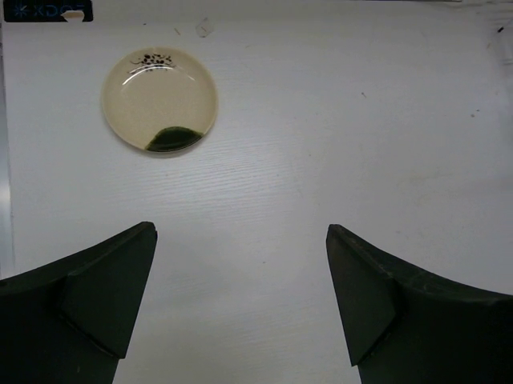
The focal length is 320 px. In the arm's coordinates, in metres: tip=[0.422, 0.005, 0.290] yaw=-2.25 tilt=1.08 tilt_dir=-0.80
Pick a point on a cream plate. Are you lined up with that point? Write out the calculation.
Cream plate: at (159, 95)
Spot straight below the gripper: (203, 245)
Offset right in the image ≈ -0.067 m
Offset up in the image ≈ 0.203 m
Image right, in the arm's axes = (cos(yaw), sin(yaw)) = (cos(-2.25), sin(-2.25)) = (-0.628, -0.778)
Image up, in the arm's axes = (-sin(yaw), cos(yaw)) = (0.778, -0.628)
Move = offset right × image right + offset up × image up = -0.067 × (-0.628, -0.778) + 0.203 × (0.778, -0.628) = (0.200, -0.075) m
Goal = tip + move = (0.422, 0.005) + (0.200, -0.075) = (0.622, -0.070) m
Distance to move = √(0.200² + (-0.075)²) = 0.214 m
Lined up (within 0.02 m)? 0.214 ≥ 0.02, so no
